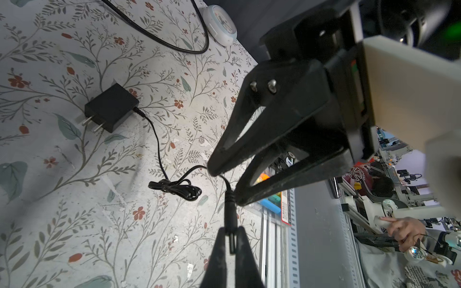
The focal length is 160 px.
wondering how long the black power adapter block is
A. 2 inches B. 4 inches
A
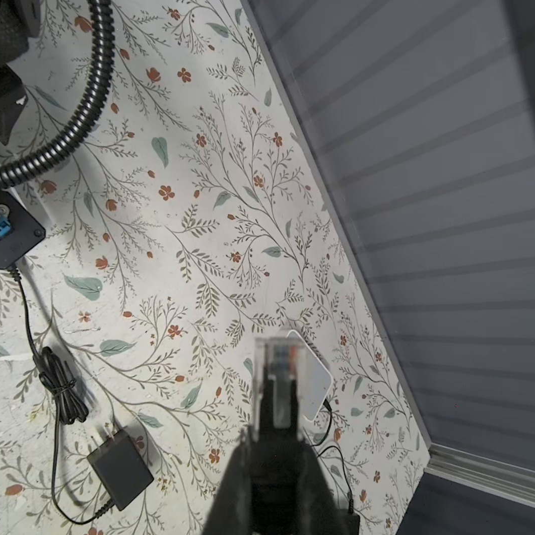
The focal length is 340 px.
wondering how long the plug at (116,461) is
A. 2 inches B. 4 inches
A
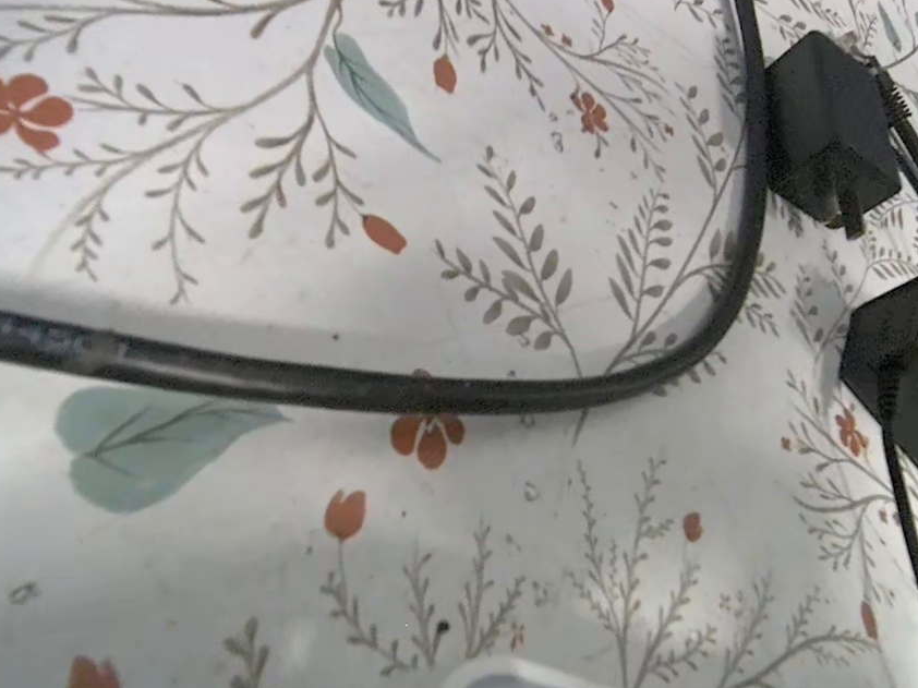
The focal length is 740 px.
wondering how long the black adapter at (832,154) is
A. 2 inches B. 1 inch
A
